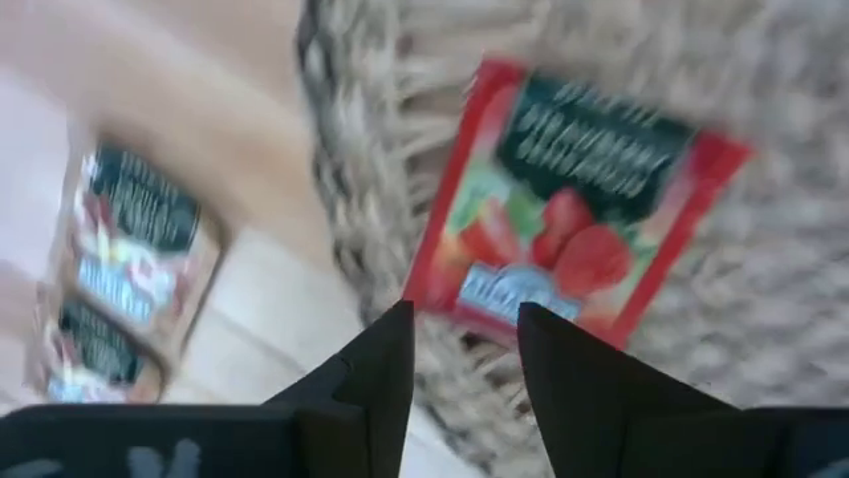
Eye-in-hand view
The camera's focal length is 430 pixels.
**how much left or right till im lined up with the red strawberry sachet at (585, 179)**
Around 2.8 cm right.

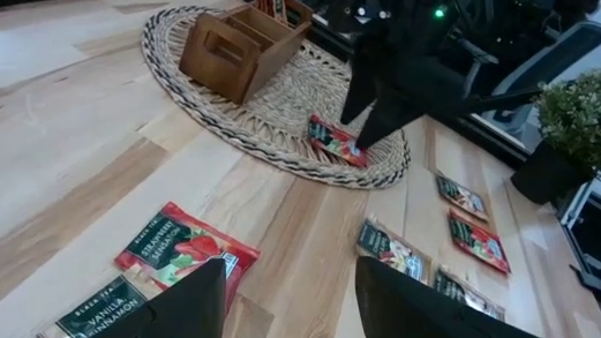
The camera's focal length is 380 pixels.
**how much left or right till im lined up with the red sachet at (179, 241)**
Around 6.5 cm left.

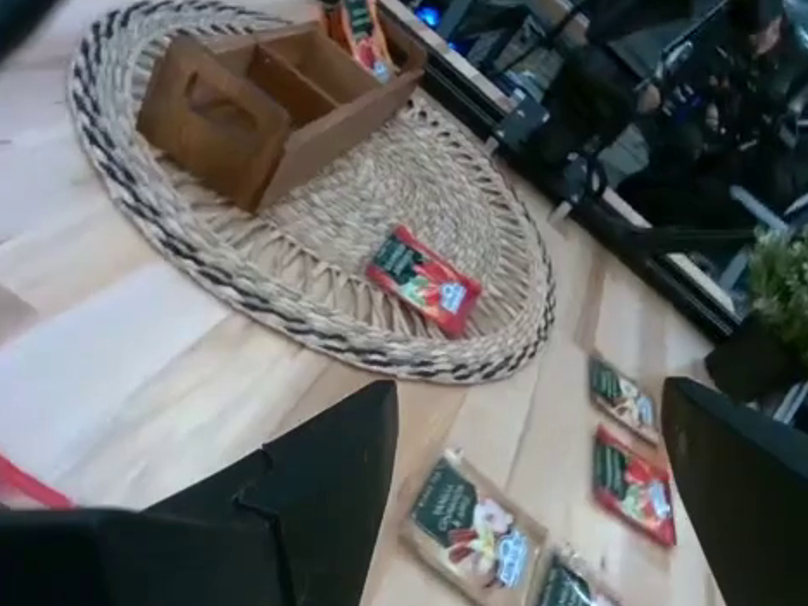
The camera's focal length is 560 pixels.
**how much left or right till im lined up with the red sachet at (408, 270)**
Around 6.2 cm left.

